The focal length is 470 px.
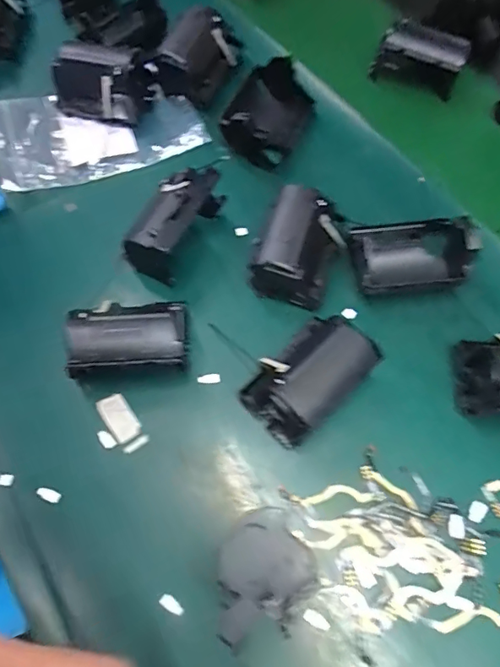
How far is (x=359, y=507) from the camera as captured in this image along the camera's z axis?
0.256 m

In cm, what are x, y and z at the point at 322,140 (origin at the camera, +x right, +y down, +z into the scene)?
(5.6, -14.9, 36.4)

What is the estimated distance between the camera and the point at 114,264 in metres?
0.331

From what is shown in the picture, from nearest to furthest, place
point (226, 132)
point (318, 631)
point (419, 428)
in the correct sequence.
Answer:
1. point (318, 631)
2. point (419, 428)
3. point (226, 132)

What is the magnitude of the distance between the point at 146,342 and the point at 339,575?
159 mm

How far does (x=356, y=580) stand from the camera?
242mm

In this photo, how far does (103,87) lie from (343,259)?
221mm

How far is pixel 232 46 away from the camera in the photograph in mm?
389

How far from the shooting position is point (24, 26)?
432mm

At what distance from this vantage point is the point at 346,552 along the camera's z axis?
0.249 m

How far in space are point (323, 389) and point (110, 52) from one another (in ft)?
0.976

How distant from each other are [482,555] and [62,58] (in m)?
0.434

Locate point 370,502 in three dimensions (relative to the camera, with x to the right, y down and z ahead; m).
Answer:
(0.066, 0.092, 0.257)

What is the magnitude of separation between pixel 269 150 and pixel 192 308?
0.455 ft

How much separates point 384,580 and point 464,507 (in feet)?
0.194

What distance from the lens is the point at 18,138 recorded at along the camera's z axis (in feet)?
1.207

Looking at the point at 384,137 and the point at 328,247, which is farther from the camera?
the point at 384,137

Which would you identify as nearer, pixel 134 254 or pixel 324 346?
pixel 324 346

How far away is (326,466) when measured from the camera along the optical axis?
26.7 cm

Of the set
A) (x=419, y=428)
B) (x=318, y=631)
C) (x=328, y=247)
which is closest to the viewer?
(x=318, y=631)

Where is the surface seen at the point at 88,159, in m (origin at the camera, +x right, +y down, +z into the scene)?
(-0.123, -0.133, 0.360)

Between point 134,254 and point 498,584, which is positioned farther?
point 134,254

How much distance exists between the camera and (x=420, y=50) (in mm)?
367
